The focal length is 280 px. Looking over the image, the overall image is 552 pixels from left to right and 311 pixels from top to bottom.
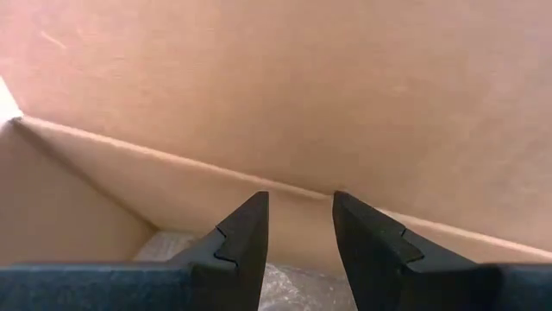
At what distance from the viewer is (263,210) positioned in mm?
88

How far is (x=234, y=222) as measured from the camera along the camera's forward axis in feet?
0.252

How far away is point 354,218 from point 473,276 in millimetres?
45

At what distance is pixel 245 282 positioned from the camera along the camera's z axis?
65 millimetres

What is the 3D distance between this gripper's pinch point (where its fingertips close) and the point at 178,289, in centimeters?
7.8

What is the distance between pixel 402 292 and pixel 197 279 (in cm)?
4.6

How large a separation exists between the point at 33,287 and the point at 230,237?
0.039 metres

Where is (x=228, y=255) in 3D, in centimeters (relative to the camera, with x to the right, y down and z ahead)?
(-1.1, 2.1, 6.0)

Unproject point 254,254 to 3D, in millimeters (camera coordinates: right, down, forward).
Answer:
(-6, 25, 73)

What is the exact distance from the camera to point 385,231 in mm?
72

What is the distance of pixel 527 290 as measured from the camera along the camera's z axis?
3.5 centimetres

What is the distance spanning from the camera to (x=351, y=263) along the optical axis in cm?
8.9

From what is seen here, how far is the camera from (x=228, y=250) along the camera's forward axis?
6.2cm

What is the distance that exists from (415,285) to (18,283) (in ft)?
0.210

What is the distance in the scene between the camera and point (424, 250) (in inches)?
2.43

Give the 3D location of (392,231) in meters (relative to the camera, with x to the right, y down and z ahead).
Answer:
(0.030, 0.019, 0.072)

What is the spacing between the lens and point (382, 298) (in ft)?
0.227

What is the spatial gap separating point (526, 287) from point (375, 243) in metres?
0.037

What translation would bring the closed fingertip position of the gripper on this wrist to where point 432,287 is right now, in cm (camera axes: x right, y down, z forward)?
(1.8, 0.4, -6.0)
